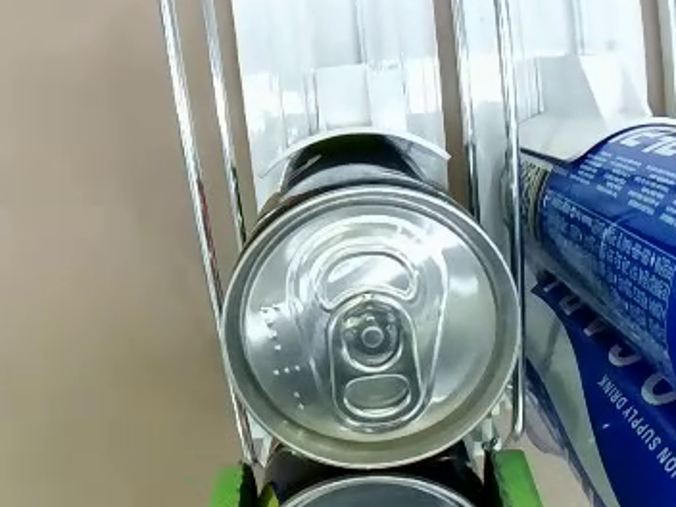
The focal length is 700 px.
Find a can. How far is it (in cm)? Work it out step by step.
Position in the image: (371, 315)
Edges: (267, 207), (464, 434)
Span in pixels = sqrt((464 - 267)^2 + (434 - 207)^2) = 301 px
Physical span ≈ 5.3 cm
Distance from the camera = focal length * physical span / span in pixels = 700 * 5.3 / 301 = 12.3 cm
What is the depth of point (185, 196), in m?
0.239
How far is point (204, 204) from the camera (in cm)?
23.8
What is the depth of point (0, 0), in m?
0.215
